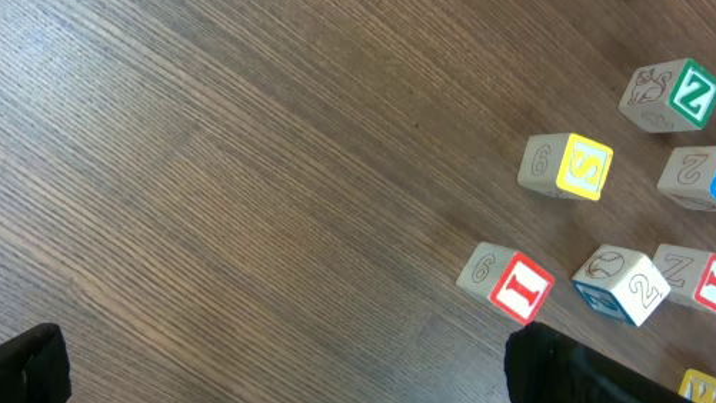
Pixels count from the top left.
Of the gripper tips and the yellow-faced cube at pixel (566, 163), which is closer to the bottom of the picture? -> The gripper tips are closer to the bottom edge than the yellow-faced cube at pixel (566, 163).
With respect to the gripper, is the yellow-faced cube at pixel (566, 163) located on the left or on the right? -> Right for the yellow-faced cube at pixel (566, 163).
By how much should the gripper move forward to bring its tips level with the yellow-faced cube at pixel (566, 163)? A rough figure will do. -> 15 cm along the approach axis.
